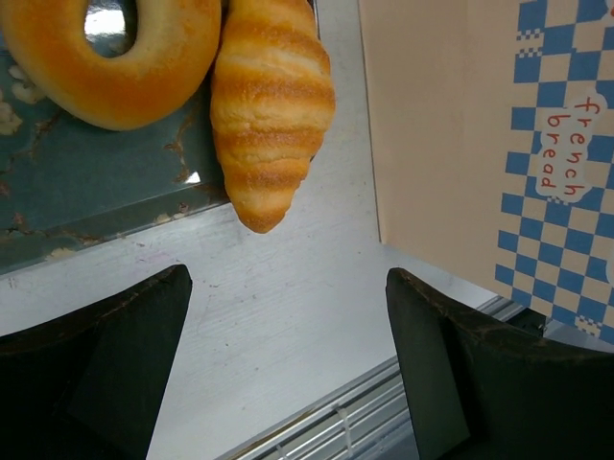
**Question:** In a sideways sweep starting at the far right edge of the camera view, does the gripper line up with the donut after or before its current spot?
**Answer:** after

**Question:** Mirror this picture across its vertical midline: is the donut now right or left of centre?
**Answer:** right

